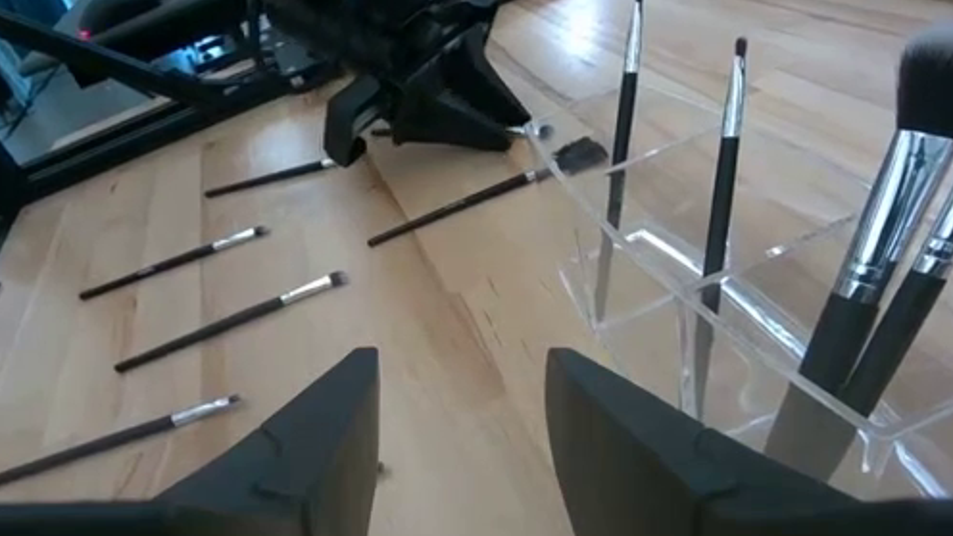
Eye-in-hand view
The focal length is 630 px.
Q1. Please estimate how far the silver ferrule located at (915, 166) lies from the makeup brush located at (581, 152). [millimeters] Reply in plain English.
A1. The estimated distance from the makeup brush located at (581, 152) to the silver ferrule located at (915, 166) is 231 mm.

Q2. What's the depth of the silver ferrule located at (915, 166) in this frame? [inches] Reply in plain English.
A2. Relative to the camera, the silver ferrule located at (915, 166) sits at a depth of 6.3 in.

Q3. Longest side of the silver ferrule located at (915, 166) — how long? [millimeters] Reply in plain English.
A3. The true length of the silver ferrule located at (915, 166), not its pixel size, is 46 mm.

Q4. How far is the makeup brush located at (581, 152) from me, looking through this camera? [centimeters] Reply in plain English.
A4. The makeup brush located at (581, 152) is at a depth of 38.6 cm.

